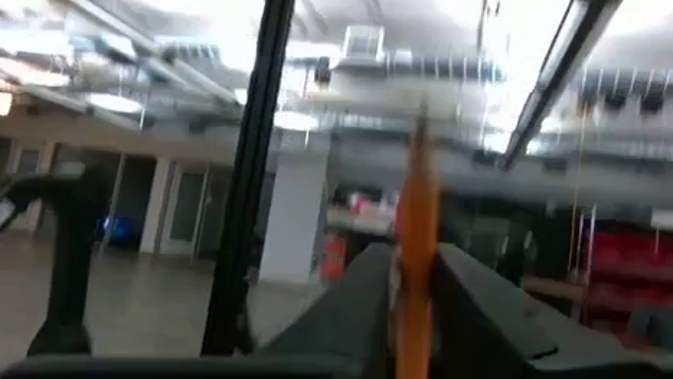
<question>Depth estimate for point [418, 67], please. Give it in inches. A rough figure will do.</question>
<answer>150</answer>
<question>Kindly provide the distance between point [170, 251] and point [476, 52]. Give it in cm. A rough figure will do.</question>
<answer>391</answer>
